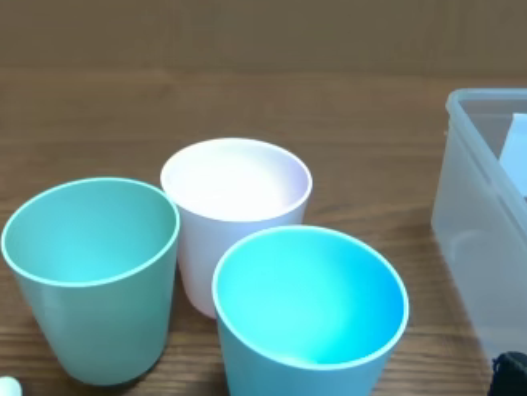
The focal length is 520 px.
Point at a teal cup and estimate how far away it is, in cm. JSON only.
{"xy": [88, 234], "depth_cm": 27.6}
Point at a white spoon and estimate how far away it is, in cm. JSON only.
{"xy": [0, 391], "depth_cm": 25.0}
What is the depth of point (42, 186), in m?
0.400
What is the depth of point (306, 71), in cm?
59.3
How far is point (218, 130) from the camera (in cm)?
48.0
